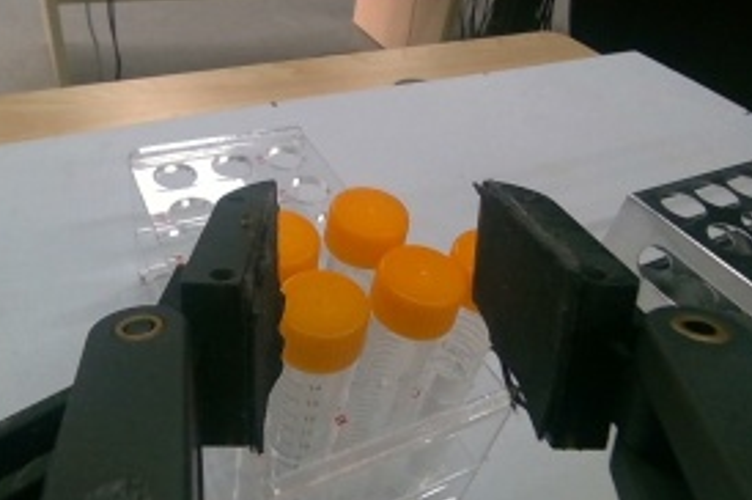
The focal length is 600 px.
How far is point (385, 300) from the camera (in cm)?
13.3
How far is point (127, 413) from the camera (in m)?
0.059
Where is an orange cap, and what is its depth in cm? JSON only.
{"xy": [327, 311], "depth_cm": 12.4}
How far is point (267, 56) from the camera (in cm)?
205.1
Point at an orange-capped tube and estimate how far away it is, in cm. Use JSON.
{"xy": [300, 243], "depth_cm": 13.9}
